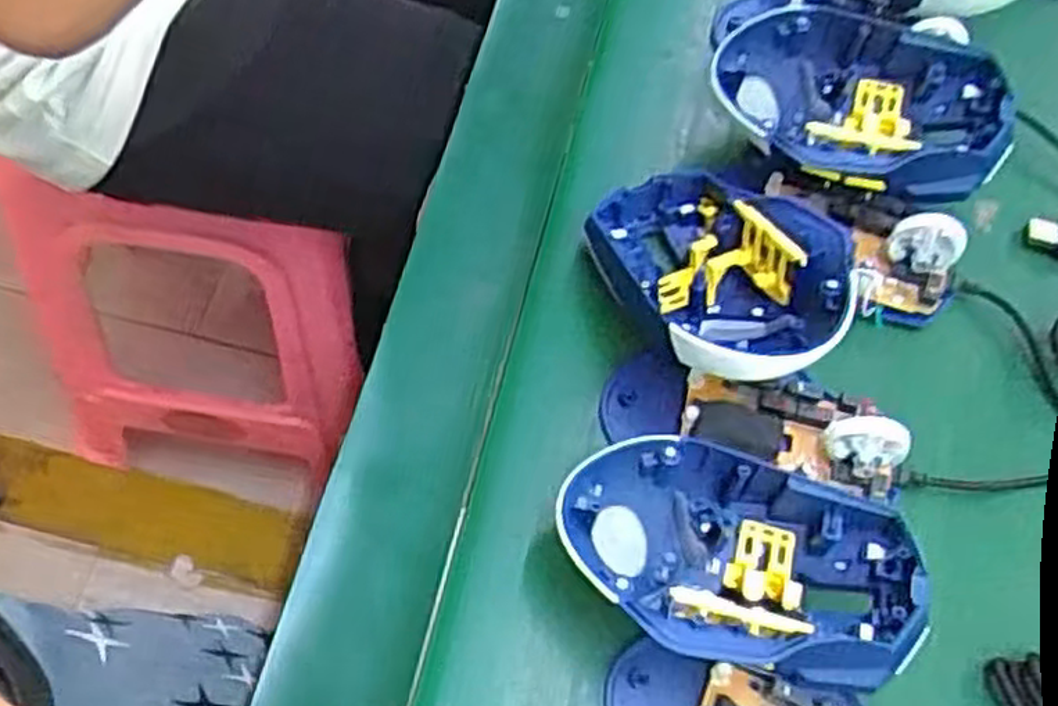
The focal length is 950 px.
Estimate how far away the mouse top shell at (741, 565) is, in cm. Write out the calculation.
Endpoints: (556, 500), (926, 631)
True size ≈ 13.3 cm
Size in pixels = sqrt((926 - 556)^2 + (631 - 500)^2) = 393 px
Depth = focal length * true size / size in pixels = 950 * 13.3 / 393 = 32.2 cm
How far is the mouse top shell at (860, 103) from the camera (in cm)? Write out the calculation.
Endpoints: (710, 59), (1013, 143)
True size ≈ 13.2 cm
Size in pixels = sqrt((1013 - 710)^2 + (143 - 59)^2) = 314 px
Depth = focal length * true size / size in pixels = 950 * 13.2 / 314 = 39.9 cm
